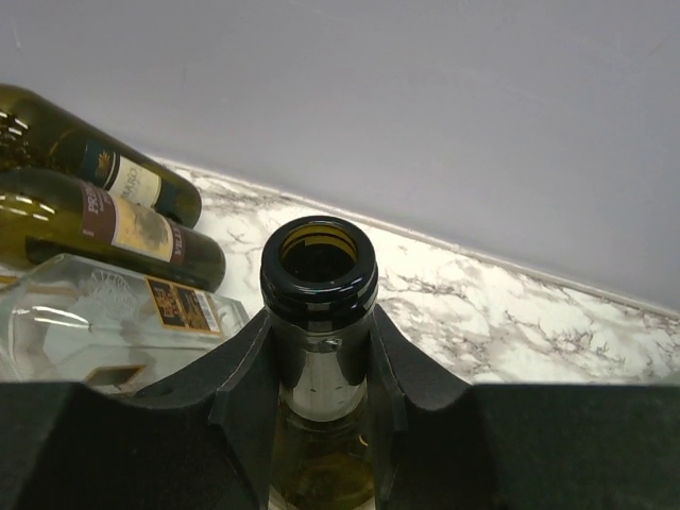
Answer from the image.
how much behind the point at <249, 421> is the point at <51, 66>
Answer in centimetres. -> Around 36.9cm deeper.
Which of these two is further from the camera: the point at <37, 274>, the point at <460, 271>? -> The farther one is the point at <460, 271>.
From this vantage point, how far off is the point at <379, 27>? Answer in centimetres. -> It's about 40.2cm away.
Along the optical axis, what's the offset from the point at <574, 154> to the point at <513, 234>? Answer in centimetres. -> Close to 11.5cm.
how far away is the point at <37, 274> from the point at <51, 66>
Answer in centimetres. -> Just about 35.2cm.
